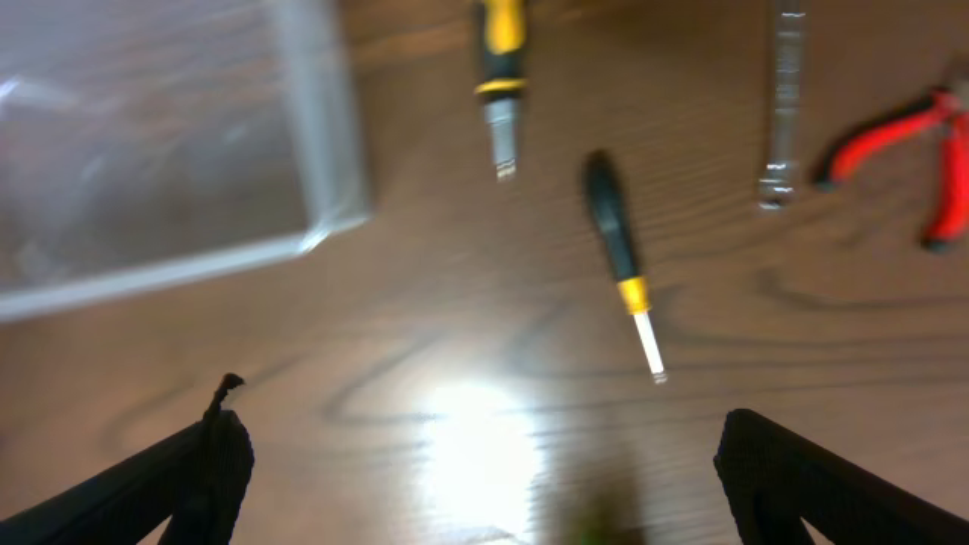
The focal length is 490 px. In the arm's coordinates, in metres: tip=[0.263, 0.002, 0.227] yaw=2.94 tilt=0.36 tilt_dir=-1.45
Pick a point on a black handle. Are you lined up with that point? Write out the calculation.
Black handle: at (603, 194)
Where the gripper would land: (525, 291)
Gap right in the picture ~ 0.049 m
Gap up in the picture ~ 0.064 m
Picture right, in the arm's axes = (cos(yaw), sin(yaw)) = (cos(2.94), sin(2.94)) = (-0.980, 0.200)
Picture up, in the arm's axes = (-sin(yaw), cos(yaw)) = (-0.200, -0.980)
Move = gap right * picture right + gap up * picture up = 0.049 * (-0.980, 0.200) + 0.064 * (-0.200, -0.980) = (-0.061, -0.053) m
Target = tip + move = (0.263, 0.002) + (-0.061, -0.053) = (0.202, -0.051) m
Distance to move = sqrt((-0.061)**2 + (-0.053)**2) = 0.081 m
Lined up (within 0.02 m)? 0.081 >= 0.02, so no
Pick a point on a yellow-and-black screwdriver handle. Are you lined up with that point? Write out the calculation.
Yellow-and-black screwdriver handle: at (492, 43)
Where the gripper would land: (525, 291)
Gap right in the picture ~ -0.019 m
Gap up in the picture ~ 0.152 m
Picture right, in the arm's axes = (cos(yaw), sin(yaw)) = (cos(2.94), sin(2.94)) = (-0.980, 0.200)
Picture up, in the arm's axes = (-sin(yaw), cos(yaw)) = (-0.200, -0.980)
Move = gap right * picture right + gap up * picture up = -0.019 * (-0.980, 0.200) + 0.152 * (-0.200, -0.980) = (-0.012, -0.153) m
Target = tip + move = (0.263, 0.002) + (-0.012, -0.153) = (0.251, -0.151) m
Distance to move = sqrt((-0.012)**2 + (-0.153)**2) = 0.153 m
Lined up (within 0.02 m)? 0.153 >= 0.02, so no
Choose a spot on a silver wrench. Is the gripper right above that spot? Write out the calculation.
Silver wrench: at (775, 188)
Where the gripper would land: (525, 291)
Gap right in the picture ~ 0.156 m
Gap up in the picture ~ 0.068 m
Picture right, in the arm's axes = (cos(yaw), sin(yaw)) = (cos(2.94), sin(2.94)) = (-0.980, 0.200)
Picture up, in the arm's axes = (-sin(yaw), cos(yaw)) = (-0.200, -0.980)
Move = gap right * picture right + gap up * picture up = 0.156 * (-0.980, 0.200) + 0.068 * (-0.200, -0.980) = (-0.166, -0.035) m
Target = tip + move = (0.263, 0.002) + (-0.166, -0.035) = (0.097, -0.033) m
Distance to move = sqrt((-0.166)**2 + (-0.035)**2) = 0.170 m
Lined up (within 0.02 m)? 0.170 >= 0.02, so no
